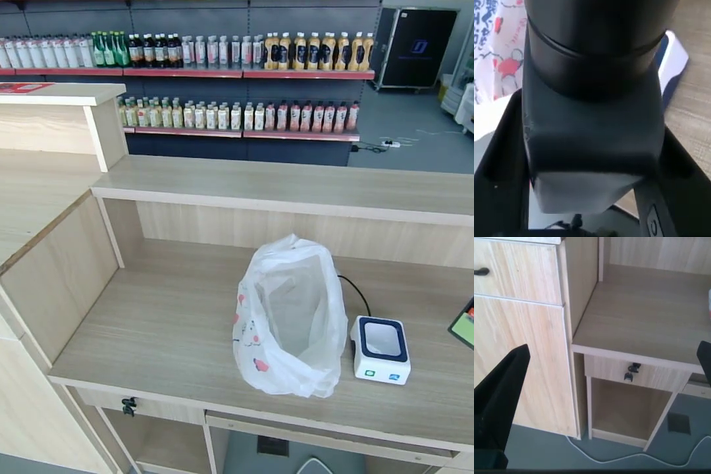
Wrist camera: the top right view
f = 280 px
Of the pair pixel (x=493, y=57) and the scanner near (x=674, y=57), the one farther out is pixel (x=493, y=57).
The camera is separated from pixel (x=490, y=22) by 46.6 cm.
Of pixel (x=490, y=86) and pixel (x=670, y=68), nearest the camera position is pixel (x=670, y=68).
Pixel (x=690, y=119) is at a depth of 33.8 cm.
Pixel (x=670, y=82) appears at a camera distance of 33.5 cm.
